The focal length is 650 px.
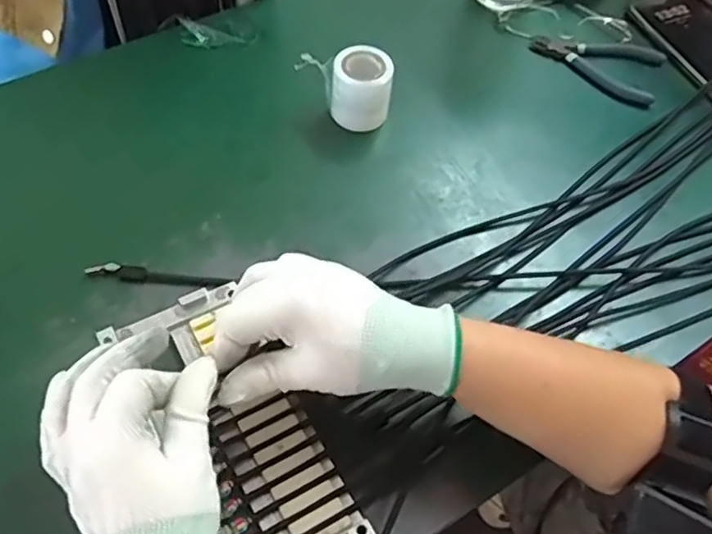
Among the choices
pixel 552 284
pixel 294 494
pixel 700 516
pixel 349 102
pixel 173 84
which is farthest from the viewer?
pixel 173 84

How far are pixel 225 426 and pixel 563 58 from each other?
0.468 meters

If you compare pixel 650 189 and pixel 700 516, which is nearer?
pixel 700 516

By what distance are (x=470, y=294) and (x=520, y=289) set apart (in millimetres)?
41

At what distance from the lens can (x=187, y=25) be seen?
60.7 centimetres

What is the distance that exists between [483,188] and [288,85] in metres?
0.233

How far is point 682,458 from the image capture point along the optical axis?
35.2 cm

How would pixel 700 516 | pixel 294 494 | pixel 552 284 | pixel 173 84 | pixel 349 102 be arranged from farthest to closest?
pixel 173 84 > pixel 349 102 > pixel 552 284 > pixel 294 494 > pixel 700 516

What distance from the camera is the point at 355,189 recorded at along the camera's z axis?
0.548 metres

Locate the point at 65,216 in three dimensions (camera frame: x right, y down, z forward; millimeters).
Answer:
(-299, -52, 666)

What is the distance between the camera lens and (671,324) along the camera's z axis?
0.486 m

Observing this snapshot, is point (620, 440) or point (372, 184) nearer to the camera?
point (620, 440)

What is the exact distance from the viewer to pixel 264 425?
410 millimetres

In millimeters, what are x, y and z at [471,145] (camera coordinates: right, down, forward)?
(101, -107, 569)

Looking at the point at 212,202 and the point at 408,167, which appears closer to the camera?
the point at 408,167

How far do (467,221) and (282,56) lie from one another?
0.257 metres

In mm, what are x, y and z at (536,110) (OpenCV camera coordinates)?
(165, -144, 594)

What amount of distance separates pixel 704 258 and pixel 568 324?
0.446 feet

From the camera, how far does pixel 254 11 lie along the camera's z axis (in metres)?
0.620

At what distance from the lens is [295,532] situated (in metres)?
0.382

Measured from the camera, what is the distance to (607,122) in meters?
0.594

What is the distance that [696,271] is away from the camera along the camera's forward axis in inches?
20.10

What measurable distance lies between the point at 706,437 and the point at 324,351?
0.214 meters
